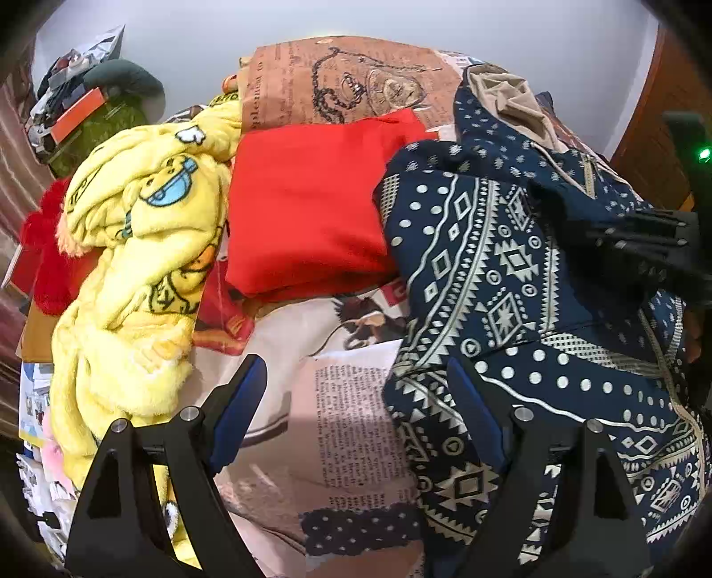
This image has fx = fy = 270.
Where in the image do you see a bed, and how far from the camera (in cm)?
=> (356, 427), 14.9 centimetres
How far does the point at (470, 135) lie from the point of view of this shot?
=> Approximately 28.8 centimetres.
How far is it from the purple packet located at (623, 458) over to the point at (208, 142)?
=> Purple packet not visible.
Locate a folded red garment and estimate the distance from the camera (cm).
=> (307, 209), 21.7 centimetres
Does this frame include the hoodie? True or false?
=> True.
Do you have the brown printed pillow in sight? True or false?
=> True.
